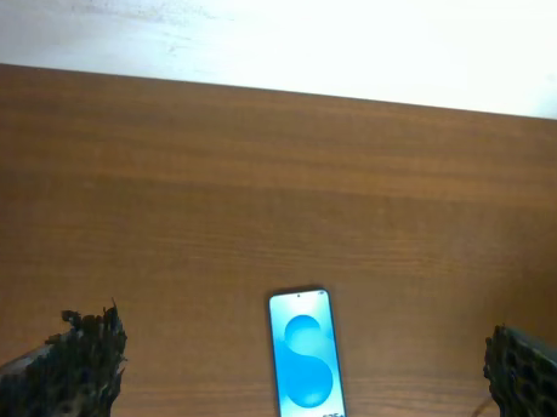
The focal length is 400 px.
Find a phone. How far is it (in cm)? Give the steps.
Pixel: (310, 392)
Edge pixels: (274, 361), (336, 354)
Size in the image = sqrt((336 - 274)**2 + (361 - 354)**2) = 62 px
Real size ~ 7.2 cm
Distance = focal length * real size / size in the image = 400 * 7.2 / 62 = 46.5 cm
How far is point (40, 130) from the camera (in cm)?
50.1
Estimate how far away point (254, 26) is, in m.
0.44
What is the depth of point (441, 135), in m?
0.58
